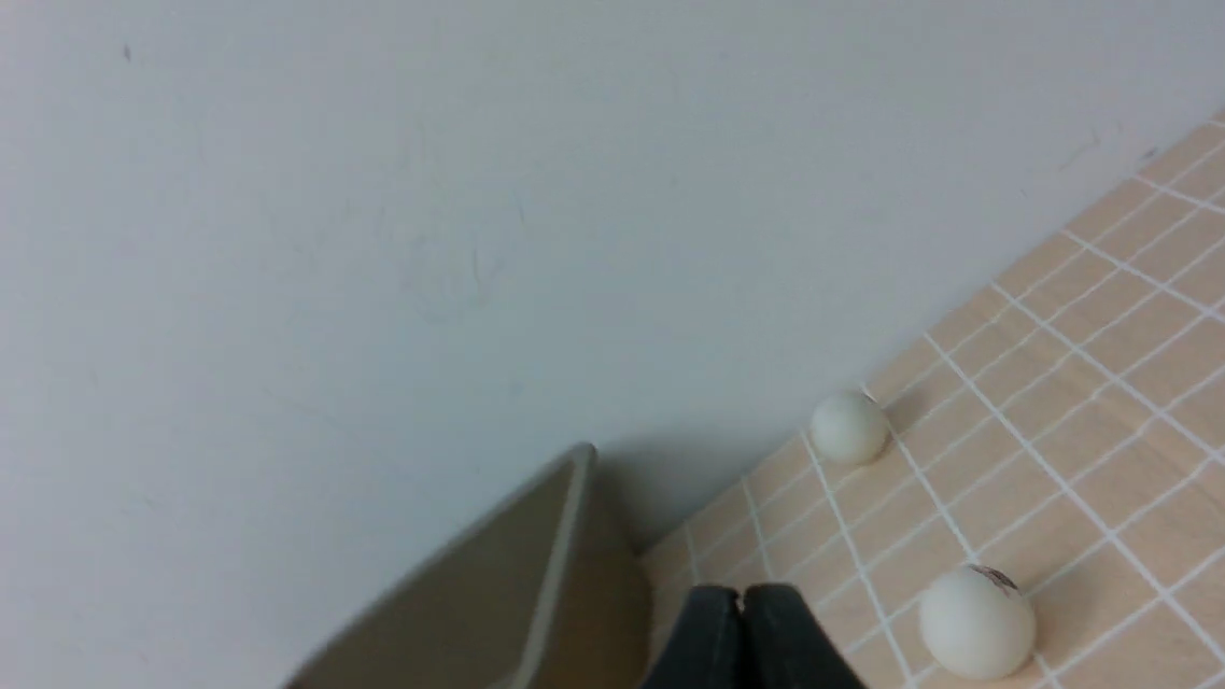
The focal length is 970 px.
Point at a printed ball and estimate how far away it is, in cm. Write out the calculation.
Pixel: (977, 628)
Edge pixels: (934, 658), (1018, 592)
Apparent size = sqrt((1018 - 934)**2 + (658 - 592)**2) = 107 px
Real size ~ 3.7 cm
Distance from the camera = focal length * real size / apparent size = 970 * 3.7 / 107 = 33.5 cm
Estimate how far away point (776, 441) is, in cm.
61.5
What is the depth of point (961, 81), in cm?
53.3
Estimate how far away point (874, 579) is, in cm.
44.5
